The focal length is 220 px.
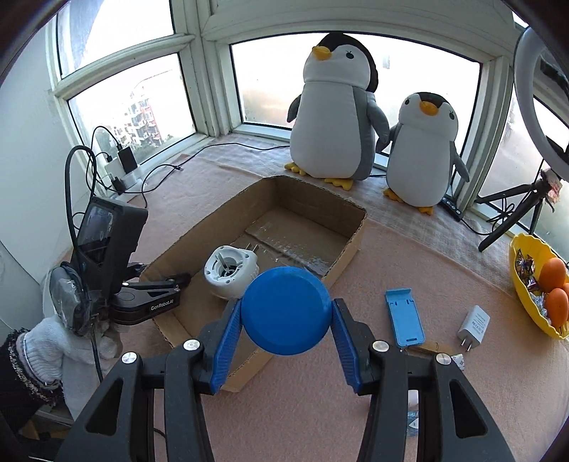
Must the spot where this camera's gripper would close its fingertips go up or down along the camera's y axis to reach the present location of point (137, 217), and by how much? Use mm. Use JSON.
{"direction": "up", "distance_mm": 62}

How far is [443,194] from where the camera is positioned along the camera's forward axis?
1.021 feet

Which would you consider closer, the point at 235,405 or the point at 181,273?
the point at 235,405

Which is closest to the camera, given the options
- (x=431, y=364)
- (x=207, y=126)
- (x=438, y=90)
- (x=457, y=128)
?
(x=431, y=364)

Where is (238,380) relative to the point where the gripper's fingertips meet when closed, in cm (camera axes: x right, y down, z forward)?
(-4.3, 8.2, 3.9)

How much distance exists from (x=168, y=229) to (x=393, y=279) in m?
0.38

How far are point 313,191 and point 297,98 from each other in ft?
0.78

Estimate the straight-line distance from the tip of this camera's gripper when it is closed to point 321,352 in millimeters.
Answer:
125

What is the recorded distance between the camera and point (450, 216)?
34.0cm

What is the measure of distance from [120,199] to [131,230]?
16.15 inches

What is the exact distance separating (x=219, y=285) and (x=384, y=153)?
45.5 cm

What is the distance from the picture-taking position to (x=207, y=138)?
63.0 cm

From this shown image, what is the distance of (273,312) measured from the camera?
108mm

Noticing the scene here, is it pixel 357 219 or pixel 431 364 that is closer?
pixel 431 364

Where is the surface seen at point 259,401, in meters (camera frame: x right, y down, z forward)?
(-0.028, 0.160, 0.188)

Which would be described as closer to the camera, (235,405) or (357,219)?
(235,405)

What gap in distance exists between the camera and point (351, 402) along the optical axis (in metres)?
0.18

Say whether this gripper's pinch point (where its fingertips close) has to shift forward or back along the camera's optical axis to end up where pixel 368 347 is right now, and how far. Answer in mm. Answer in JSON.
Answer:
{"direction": "back", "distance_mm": 55}

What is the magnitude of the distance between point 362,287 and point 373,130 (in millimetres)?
285

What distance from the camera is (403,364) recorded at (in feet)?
0.20

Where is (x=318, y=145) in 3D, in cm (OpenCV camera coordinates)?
(6.0, -18.8, 37.3)

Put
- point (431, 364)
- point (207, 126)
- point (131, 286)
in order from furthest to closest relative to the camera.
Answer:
point (207, 126) → point (131, 286) → point (431, 364)

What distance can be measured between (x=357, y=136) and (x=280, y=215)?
19.7 cm

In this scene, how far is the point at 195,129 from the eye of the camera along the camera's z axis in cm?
61.9

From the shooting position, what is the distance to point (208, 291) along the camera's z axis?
273mm

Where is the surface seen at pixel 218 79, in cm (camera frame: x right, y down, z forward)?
(-19.9, -50.0, 48.9)

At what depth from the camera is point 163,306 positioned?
18.8 centimetres
